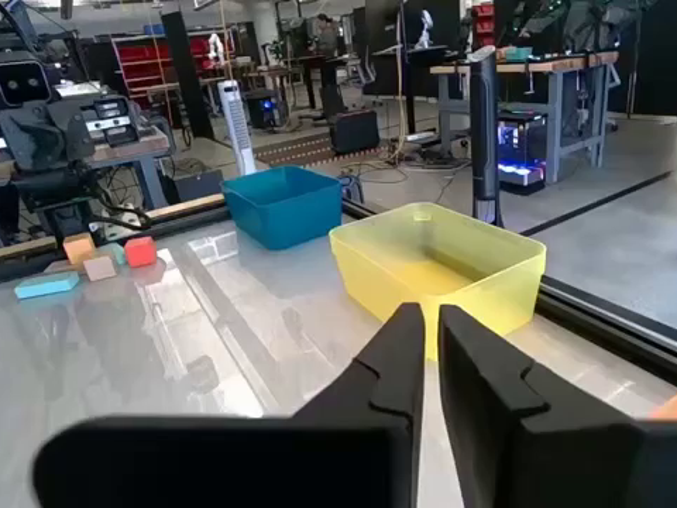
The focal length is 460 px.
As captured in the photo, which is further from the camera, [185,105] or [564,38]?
[185,105]

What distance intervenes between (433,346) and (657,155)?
423.0 centimetres

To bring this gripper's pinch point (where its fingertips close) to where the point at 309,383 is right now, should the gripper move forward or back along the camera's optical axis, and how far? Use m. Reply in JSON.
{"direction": "forward", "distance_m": 0.256}

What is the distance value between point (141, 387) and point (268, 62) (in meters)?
4.887

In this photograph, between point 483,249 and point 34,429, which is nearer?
point 34,429

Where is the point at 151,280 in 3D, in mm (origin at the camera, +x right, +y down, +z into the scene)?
(-232, 33, 595)

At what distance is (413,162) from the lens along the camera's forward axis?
4422 mm

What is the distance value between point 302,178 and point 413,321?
0.660 meters

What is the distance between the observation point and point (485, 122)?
7.810 ft

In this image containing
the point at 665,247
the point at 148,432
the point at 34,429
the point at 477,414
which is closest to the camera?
the point at 148,432

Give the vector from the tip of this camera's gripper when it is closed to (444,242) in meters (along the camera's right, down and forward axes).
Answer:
(0.096, -0.031, 0.382)

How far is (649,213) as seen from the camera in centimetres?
259.2

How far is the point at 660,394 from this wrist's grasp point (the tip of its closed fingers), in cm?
28.0

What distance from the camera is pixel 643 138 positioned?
406.2 cm

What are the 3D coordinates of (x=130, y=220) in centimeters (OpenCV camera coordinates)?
(-32.8, -5.3, 75.5)

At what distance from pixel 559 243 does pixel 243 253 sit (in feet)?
7.307

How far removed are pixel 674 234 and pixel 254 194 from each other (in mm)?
2488

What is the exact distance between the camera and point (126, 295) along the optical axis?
562 millimetres

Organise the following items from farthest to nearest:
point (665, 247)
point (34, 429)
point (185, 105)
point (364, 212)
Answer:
point (185, 105) > point (665, 247) > point (364, 212) > point (34, 429)

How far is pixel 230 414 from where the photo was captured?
0.344 metres

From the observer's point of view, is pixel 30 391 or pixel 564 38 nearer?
pixel 30 391

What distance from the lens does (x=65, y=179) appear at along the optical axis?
2.097ft

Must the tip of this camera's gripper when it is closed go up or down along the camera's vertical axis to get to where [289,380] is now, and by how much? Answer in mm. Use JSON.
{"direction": "down", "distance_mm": 82}

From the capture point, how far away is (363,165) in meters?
4.573

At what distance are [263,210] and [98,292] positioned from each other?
22.2 centimetres

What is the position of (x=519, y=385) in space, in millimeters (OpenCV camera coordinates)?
(26, 19, 64)

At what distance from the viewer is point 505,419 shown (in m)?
0.060
